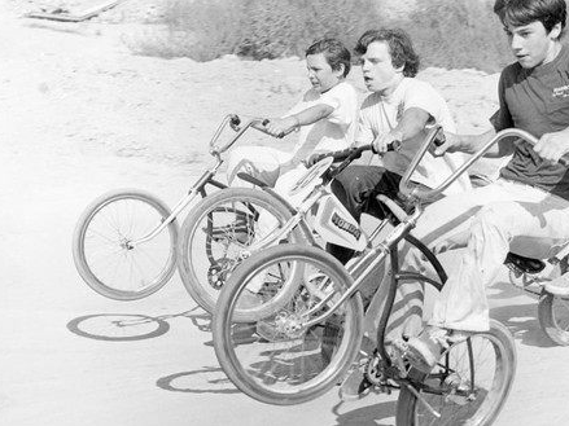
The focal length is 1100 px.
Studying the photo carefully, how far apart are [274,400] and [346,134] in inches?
100

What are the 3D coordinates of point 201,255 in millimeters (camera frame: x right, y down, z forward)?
(-671, 346, 8975)

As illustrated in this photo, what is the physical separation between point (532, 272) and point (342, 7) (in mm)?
10939

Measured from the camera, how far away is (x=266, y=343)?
6.00 metres

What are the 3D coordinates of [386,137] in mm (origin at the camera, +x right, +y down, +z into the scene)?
(470, -345, 5057)

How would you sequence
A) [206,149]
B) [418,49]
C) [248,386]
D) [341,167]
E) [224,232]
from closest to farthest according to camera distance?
[248,386], [341,167], [224,232], [206,149], [418,49]

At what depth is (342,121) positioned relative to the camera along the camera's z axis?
21.8 ft

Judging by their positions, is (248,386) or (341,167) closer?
(248,386)

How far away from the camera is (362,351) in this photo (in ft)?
16.3

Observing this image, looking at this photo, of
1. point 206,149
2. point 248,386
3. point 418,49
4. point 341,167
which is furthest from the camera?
point 418,49

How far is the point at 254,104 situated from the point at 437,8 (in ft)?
13.4

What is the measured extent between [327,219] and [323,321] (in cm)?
60

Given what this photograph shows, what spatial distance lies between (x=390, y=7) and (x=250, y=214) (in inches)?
409

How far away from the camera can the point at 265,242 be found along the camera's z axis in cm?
582

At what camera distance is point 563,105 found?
5.01 metres

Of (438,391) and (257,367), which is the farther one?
(257,367)

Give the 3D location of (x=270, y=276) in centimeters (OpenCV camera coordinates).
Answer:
(-7, 32, 565)

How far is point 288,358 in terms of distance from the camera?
5.73m

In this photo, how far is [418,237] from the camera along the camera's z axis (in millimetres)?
4845

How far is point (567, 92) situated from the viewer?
500cm

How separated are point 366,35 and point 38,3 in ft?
36.1

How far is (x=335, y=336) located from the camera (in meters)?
4.89

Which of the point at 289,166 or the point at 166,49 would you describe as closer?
the point at 289,166
